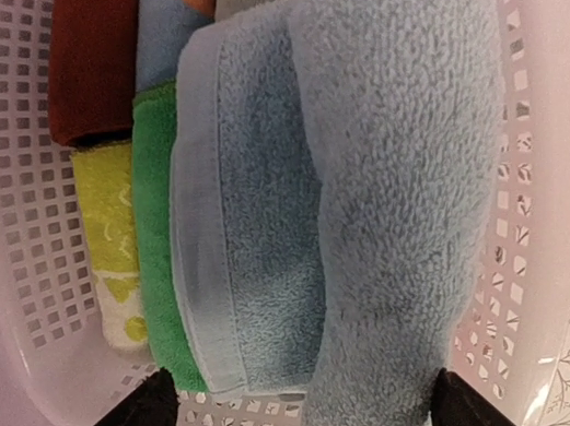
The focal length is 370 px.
<question>Length of the straight line joining the spot at (94, 33) and the spot at (23, 264) (cm)? Roughly is fine. Leave out the unit.</question>
<answer>13</answer>
<question>Of the spot at (64, 343) and the spot at (556, 37), is the latter farther from the camera? Return a boolean.</question>
<answer>False</answer>
<question>I need to know if the spot at (391, 175) is closer than 20 cm to the camera. Return a boolean.</question>
<answer>True</answer>
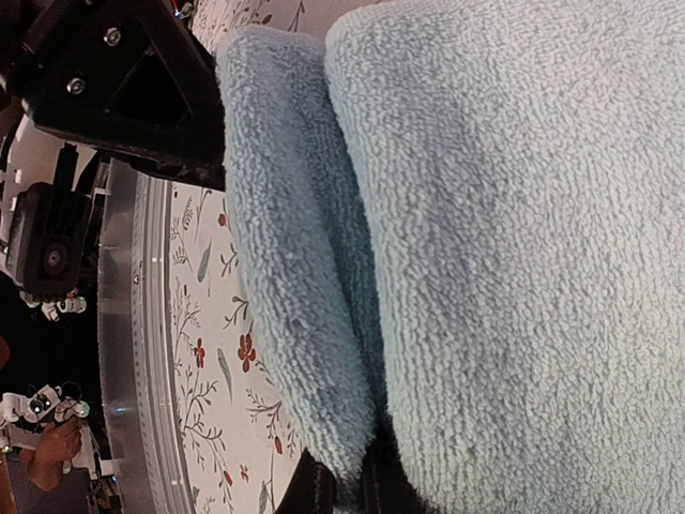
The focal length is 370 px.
<question>Length of the straight line joining the spot at (294, 314) and the spot at (124, 192) (cm)? Roughly is fine. Leave out the unit.</question>
<answer>52</answer>
<question>I need to know if the spot at (423, 183) is closer than 4 cm to the camera. Return a boolean.</question>
<answer>False</answer>
